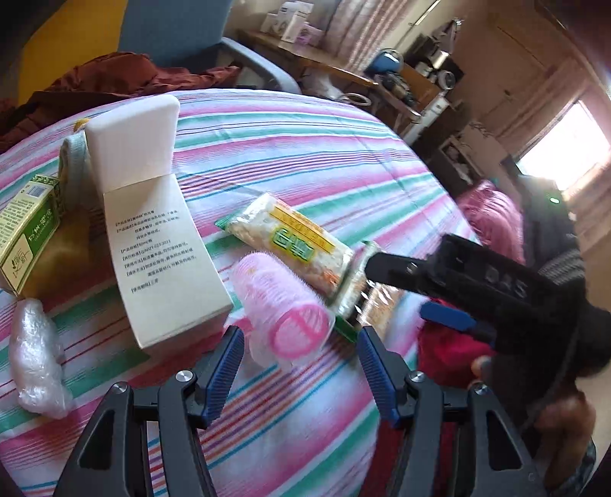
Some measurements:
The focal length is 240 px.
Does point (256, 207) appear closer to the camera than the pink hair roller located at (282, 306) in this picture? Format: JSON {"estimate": false}
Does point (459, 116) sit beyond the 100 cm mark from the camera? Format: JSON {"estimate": true}
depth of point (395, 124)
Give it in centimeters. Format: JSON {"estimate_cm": 152.1}
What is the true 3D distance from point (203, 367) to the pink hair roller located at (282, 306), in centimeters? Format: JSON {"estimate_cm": 4.6}
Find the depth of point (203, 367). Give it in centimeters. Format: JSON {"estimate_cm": 8.2}
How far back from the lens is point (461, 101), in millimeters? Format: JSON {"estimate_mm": 1588}
